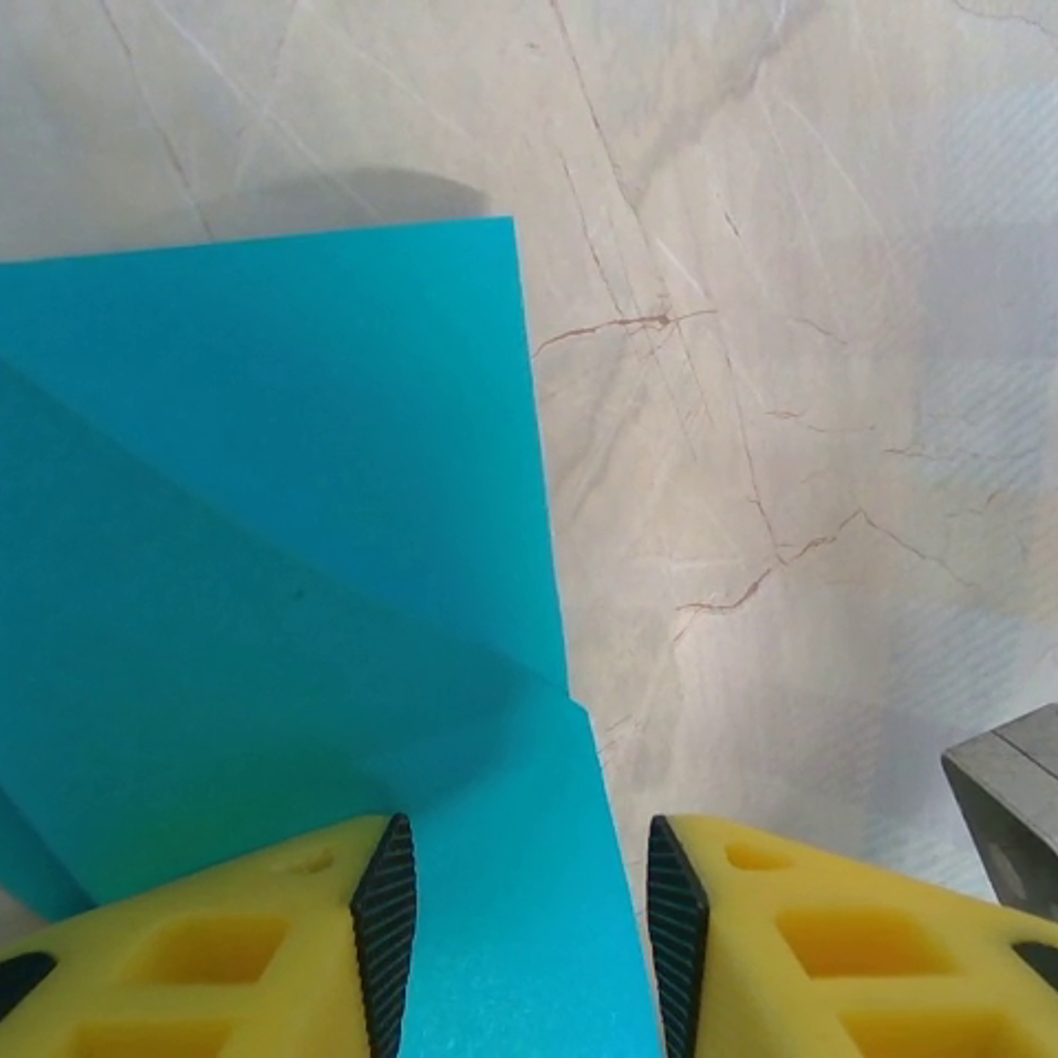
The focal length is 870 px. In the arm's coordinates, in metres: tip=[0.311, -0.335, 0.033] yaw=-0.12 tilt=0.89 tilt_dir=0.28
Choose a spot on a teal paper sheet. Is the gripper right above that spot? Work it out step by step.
Teal paper sheet: pixel (177, 695)
Where the gripper would land: (453, 826)
Offset right in the image ≈ -0.030 m
Offset up in the image ≈ 0.023 m
Image right, in the arm's axes = (cos(yaw), sin(yaw)) = (cos(-0.12), sin(-0.12)) = (0.993, -0.120)
Image up, in the arm's axes = (-sin(yaw), cos(yaw)) = (0.120, 0.993)
Move = offset right × image right + offset up × image up = -0.030 × (0.993, -0.120) + 0.023 × (0.120, 0.993) = (-0.027, 0.026) m
Target = tip + move = (0.311, -0.335) + (-0.027, 0.026) = (0.284, -0.309) m
Length of the move = √((-0.027)² + 0.026²) = 0.037 m
Lined up (within 0.02 m)? 0.037 ≥ 0.02, so no
